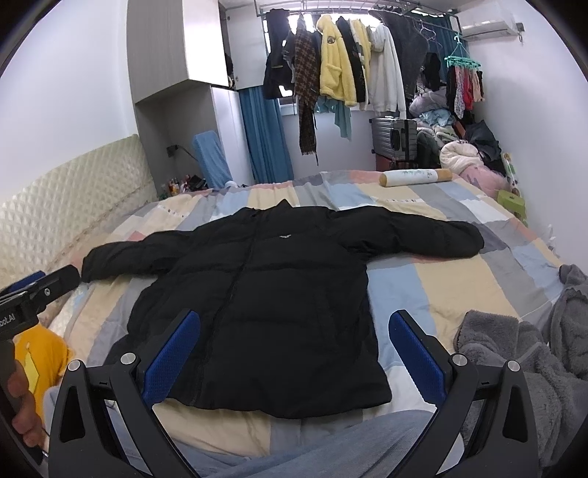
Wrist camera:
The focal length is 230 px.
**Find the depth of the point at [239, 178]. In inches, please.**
It's about 76.2 inches away.

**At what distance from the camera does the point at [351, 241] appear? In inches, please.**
21.7 inches or so.

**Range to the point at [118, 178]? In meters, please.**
It's 0.955 meters away.

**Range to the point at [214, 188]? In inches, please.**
Roughly 53.2 inches from the viewpoint.

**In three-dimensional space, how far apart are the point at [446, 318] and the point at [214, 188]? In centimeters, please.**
About 137.5 centimeters, straight-line.

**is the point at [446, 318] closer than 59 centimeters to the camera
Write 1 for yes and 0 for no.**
1

